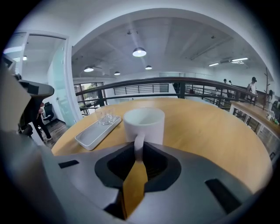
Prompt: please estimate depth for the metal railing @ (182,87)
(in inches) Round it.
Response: 30 in

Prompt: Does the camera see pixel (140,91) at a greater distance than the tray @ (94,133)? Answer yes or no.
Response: yes

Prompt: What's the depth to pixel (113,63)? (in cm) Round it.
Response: 428 cm

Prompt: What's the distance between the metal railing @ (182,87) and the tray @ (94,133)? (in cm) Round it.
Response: 98 cm

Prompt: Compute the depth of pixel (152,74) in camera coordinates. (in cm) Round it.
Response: 527 cm

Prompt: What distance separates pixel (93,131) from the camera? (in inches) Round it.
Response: 8 in

